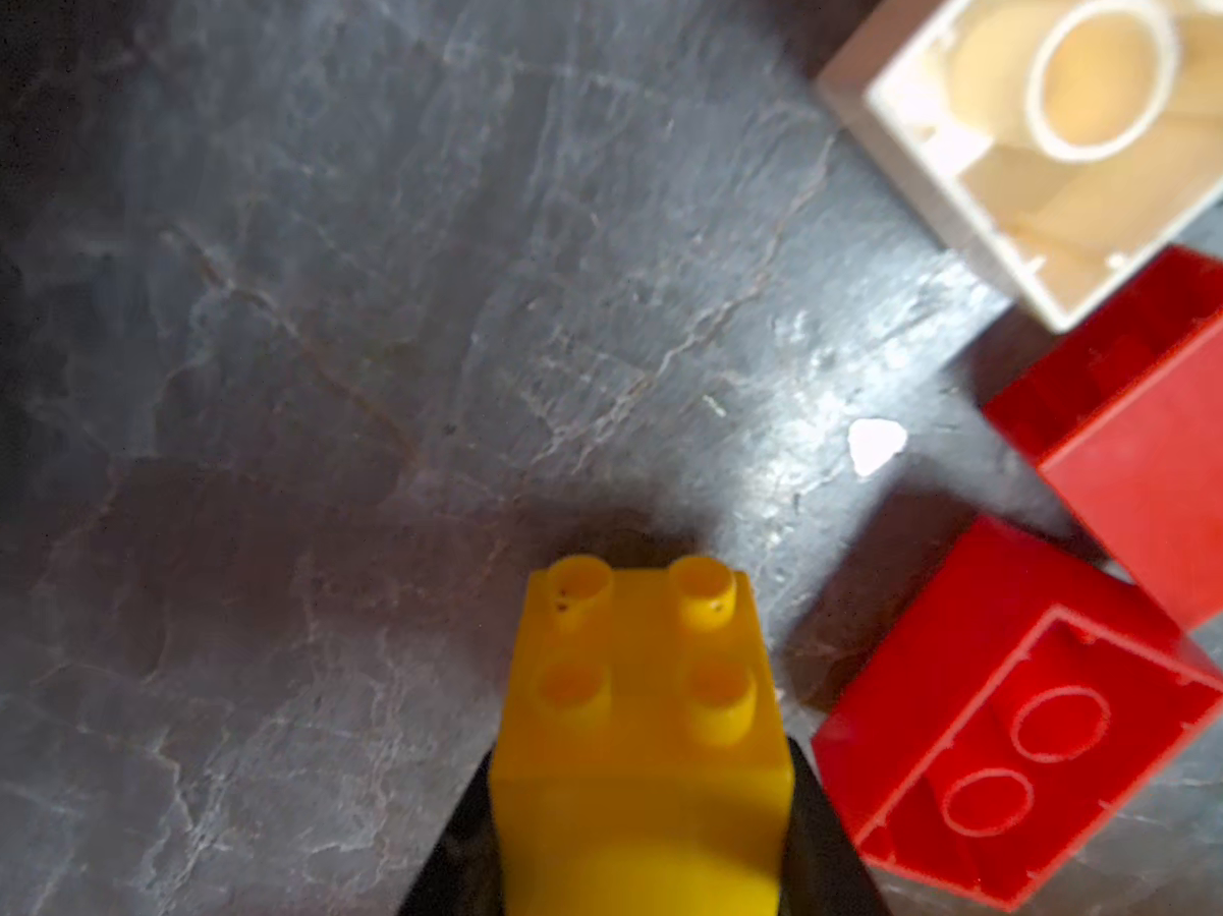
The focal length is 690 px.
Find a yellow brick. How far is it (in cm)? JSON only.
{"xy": [641, 774], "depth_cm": 7.0}
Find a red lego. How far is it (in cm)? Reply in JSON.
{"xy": [1035, 689], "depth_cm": 9.2}
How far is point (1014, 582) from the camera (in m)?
0.092
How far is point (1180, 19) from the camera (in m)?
0.065
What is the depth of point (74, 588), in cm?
10.8
